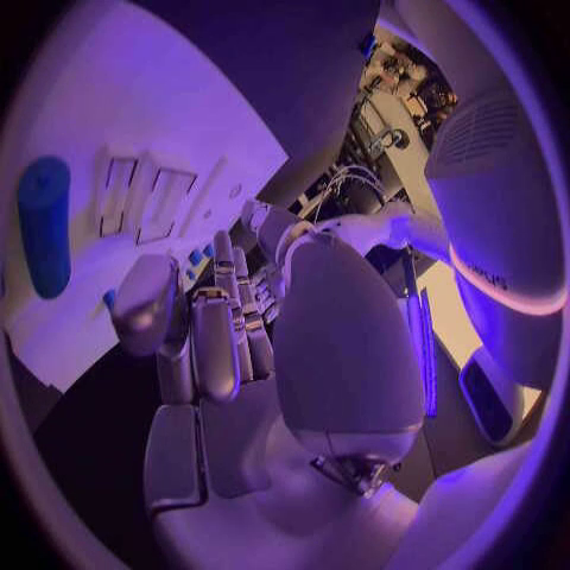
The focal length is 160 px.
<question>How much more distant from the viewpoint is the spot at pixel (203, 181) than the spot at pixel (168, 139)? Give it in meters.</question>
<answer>Approximately 0.072 meters</answer>
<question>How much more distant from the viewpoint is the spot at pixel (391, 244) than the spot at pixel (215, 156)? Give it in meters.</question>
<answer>Approximately 0.308 meters</answer>
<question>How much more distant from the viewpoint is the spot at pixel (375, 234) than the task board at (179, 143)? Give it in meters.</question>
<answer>Approximately 0.334 meters</answer>
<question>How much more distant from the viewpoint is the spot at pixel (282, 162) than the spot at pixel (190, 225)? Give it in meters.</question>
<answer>Approximately 0.079 meters</answer>
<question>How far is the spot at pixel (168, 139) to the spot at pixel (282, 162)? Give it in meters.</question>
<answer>Approximately 0.235 meters</answer>
